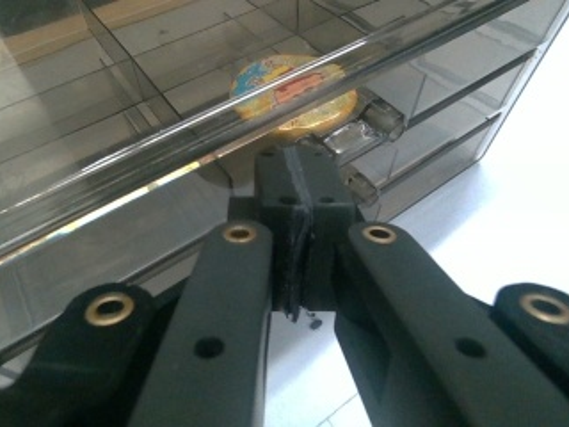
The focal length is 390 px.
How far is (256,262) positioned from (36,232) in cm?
4.6

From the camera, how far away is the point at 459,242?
18.9 cm

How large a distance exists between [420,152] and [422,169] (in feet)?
0.052

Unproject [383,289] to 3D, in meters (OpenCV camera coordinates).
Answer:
(0.016, 0.013, 0.066)

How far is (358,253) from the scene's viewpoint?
7.6 cm

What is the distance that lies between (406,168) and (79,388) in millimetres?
147

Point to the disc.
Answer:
(294,91)

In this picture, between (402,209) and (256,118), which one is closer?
(256,118)

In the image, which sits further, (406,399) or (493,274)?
(493,274)

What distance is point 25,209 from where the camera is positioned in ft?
0.256

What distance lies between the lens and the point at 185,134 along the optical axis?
8.8cm

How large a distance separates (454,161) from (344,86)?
0.115m

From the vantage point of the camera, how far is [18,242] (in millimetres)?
74

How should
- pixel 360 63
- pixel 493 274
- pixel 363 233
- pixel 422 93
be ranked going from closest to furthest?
pixel 363 233
pixel 360 63
pixel 422 93
pixel 493 274

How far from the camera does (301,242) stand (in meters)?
0.090

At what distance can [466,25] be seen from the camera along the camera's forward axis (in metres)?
0.120

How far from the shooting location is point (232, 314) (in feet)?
0.196

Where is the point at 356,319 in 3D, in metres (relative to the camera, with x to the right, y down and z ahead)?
(0.014, 0.021, 0.078)
